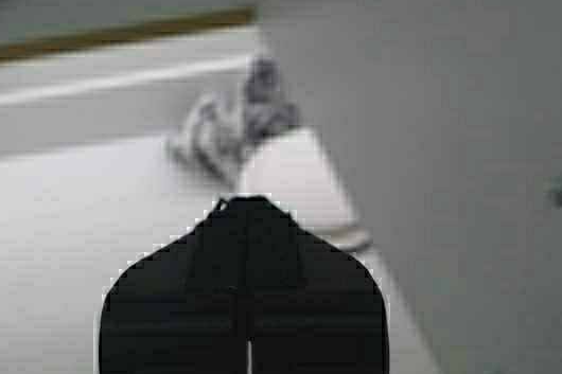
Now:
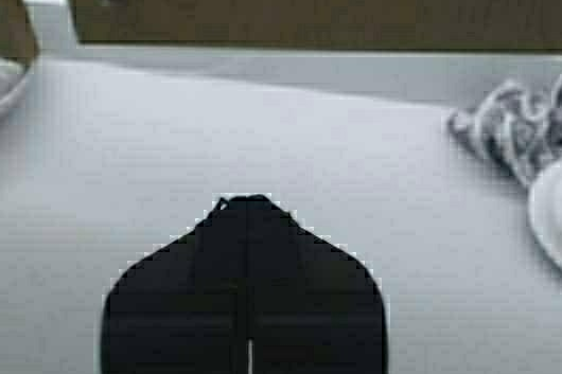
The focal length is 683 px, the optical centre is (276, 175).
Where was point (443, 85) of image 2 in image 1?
[148, 115]
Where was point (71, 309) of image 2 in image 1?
out of view
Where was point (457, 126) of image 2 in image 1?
[172, 147]
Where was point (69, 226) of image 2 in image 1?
out of view
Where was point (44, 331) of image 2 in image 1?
out of view
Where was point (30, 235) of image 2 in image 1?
out of view
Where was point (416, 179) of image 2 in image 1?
[149, 204]
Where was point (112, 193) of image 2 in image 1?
out of view
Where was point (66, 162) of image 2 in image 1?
out of view
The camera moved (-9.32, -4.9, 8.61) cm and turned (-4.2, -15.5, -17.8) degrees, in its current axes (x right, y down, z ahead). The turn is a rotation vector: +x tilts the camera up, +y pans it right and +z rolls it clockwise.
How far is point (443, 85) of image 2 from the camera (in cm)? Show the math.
Same point in image 1: (148, 115)
Lens distortion: small
Corrected for the turn = (148, 115) rotated by (4.2, 15.5, 17.8) degrees = (363, 58)
Disparity in x = 363 − 443 = -80 px
Pixels from centre = 363 − 276 = 87 px
Depth = (focal length × move right − pixels from centre × move ahead) / disparity = (683 × (-9.32) − 87 × 8.61) / (-80) = (-6365.56 − 749.07) / (-80) = -7114.63 / (-80) = 88.9 cm
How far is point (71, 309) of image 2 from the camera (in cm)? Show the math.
Same point in image 1: out of view, so can't triangulate
Estimated depth ≈ 75.6 cm
